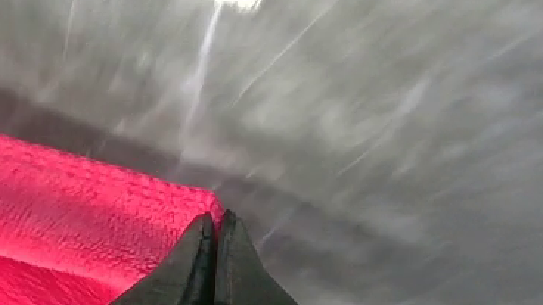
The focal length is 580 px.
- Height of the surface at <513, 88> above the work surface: 0.0 cm
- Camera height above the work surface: 17.6 cm
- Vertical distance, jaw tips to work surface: 3.7 cm
